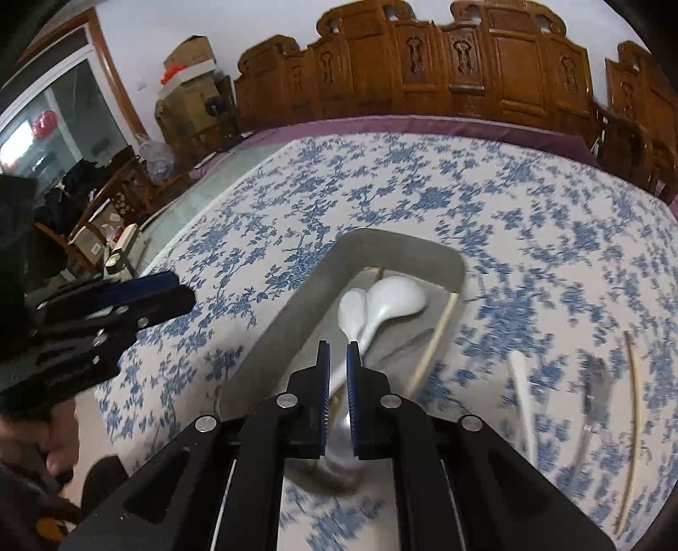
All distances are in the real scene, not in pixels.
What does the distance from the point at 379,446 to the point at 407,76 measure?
52.34 inches

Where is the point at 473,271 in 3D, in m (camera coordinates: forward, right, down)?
(0.245, 0.141, -0.015)

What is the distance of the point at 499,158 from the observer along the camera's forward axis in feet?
1.246

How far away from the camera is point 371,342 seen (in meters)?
0.226

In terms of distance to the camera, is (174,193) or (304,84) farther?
(174,193)

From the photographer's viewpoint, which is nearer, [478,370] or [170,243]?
[478,370]

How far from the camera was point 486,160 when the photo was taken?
383 millimetres

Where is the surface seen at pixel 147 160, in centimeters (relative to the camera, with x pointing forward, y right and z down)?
(126.5, -129.1, -85.6)

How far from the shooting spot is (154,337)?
31.0 cm

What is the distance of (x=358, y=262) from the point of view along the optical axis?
0.897 ft

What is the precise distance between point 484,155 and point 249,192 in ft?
1.610

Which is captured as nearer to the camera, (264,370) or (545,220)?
(264,370)

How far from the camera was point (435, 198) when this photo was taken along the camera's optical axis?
33.7 centimetres

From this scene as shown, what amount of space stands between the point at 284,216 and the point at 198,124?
1628mm

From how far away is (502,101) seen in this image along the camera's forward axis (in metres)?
0.716

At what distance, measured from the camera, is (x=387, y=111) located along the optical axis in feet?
3.421

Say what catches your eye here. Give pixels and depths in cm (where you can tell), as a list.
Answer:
- chopstick [635, 399]
- white spoon [523, 390]: 15.7 cm
- grey metal tray [407, 248]: 23.4 cm
- metal fork [593, 382]

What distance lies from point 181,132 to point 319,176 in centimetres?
166.2
